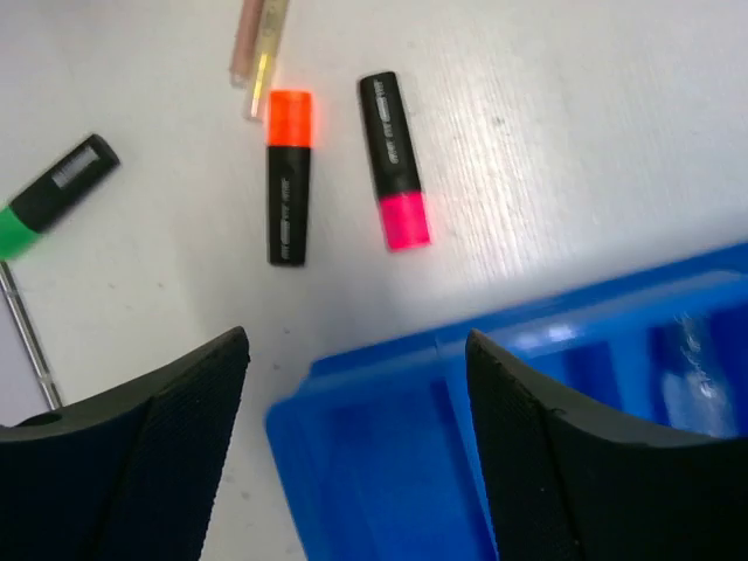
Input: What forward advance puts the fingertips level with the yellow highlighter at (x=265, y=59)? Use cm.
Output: about 19.6 cm
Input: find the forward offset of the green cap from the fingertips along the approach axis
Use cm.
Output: about 12.9 cm
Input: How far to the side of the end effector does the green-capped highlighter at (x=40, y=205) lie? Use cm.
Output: 20.9 cm left
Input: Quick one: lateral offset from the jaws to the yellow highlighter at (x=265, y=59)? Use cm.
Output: 6.0 cm left
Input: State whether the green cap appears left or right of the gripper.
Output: left
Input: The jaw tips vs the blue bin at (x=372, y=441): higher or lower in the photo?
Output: higher
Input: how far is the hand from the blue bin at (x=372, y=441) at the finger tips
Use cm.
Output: about 17.6 cm
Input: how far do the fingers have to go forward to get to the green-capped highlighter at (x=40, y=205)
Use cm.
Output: about 14.1 cm
